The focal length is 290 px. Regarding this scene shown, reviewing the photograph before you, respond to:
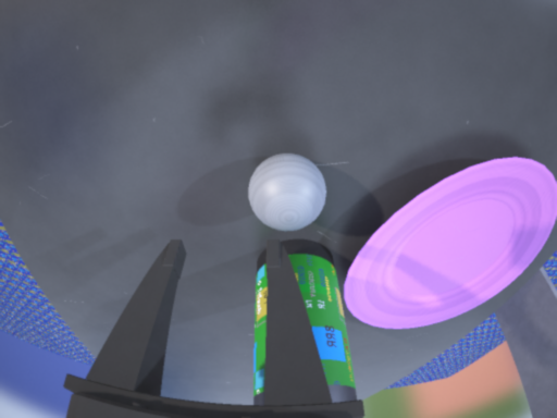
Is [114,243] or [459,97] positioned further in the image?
[114,243]

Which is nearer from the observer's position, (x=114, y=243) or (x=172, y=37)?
(x=172, y=37)

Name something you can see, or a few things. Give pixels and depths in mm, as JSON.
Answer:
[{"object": "ball", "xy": [287, 192], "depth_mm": 137}, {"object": "bottle", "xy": [321, 315], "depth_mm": 166}, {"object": "plate", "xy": [454, 245], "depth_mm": 221}]

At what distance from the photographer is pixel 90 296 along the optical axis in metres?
0.274

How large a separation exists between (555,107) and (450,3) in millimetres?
127

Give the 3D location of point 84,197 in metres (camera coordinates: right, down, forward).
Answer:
(-0.147, -0.009, 0.182)

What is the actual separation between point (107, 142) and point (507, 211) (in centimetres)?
31.7

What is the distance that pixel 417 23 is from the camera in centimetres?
11.4

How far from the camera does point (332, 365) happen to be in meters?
0.142

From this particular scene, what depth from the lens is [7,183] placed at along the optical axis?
0.168 m

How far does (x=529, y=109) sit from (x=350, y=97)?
14.0cm

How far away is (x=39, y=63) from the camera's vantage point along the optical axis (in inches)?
4.50

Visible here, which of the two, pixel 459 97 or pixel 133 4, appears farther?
pixel 459 97

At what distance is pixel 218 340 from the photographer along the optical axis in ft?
1.097

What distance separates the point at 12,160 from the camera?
15.5 cm

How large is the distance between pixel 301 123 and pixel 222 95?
0.046 m

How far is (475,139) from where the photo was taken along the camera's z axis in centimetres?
15.8

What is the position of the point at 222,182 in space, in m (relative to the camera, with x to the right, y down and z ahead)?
(-0.036, -0.017, 0.178)
